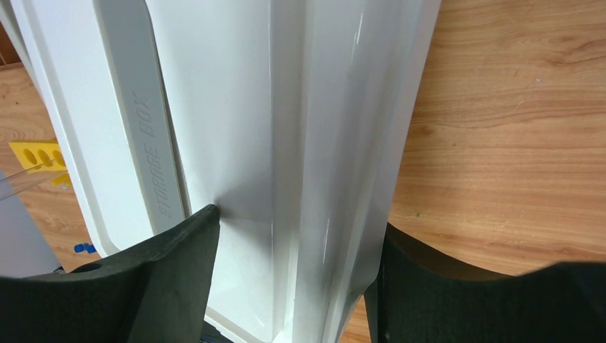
range to point (598, 141) (centimeters): 22.2
dist point (54, 70) to point (46, 47) (centimeters): 1.2
distant one of point (186, 29), point (604, 167): point (604, 167)
depth reading for point (54, 70) (centimeters): 17.4
point (46, 47) compared to point (429, 278), nearer: point (429, 278)
